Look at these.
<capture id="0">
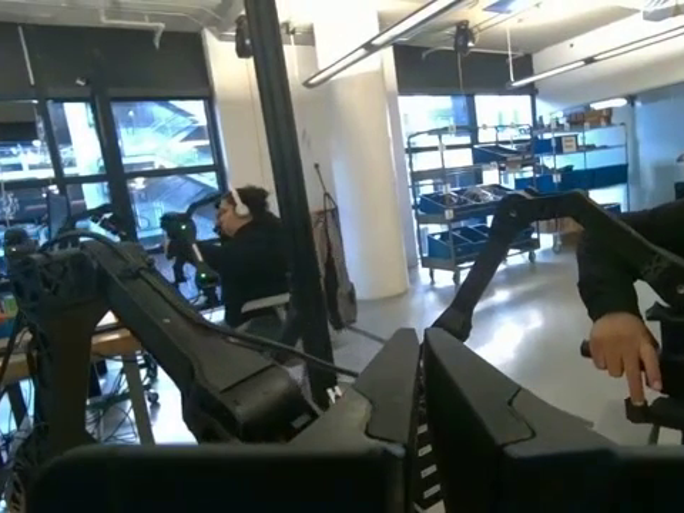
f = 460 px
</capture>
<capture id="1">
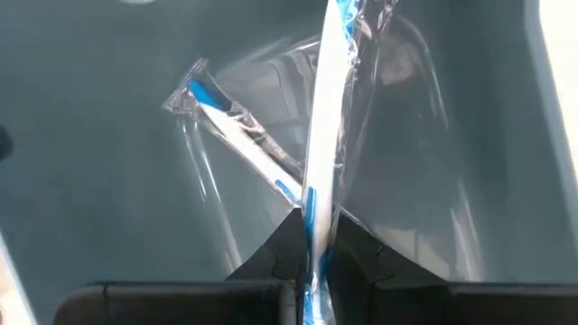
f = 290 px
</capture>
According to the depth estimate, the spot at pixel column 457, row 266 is 0.4 feet from the camera.
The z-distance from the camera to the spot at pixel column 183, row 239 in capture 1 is 0.4 feet.
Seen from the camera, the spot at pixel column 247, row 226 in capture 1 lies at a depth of 0.5 feet.
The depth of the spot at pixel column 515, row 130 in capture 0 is 17.5 feet.
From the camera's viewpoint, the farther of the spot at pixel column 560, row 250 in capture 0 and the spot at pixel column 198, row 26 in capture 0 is the spot at pixel column 560, row 250 in capture 0.
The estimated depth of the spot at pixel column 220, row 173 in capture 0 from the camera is 15.5 feet.
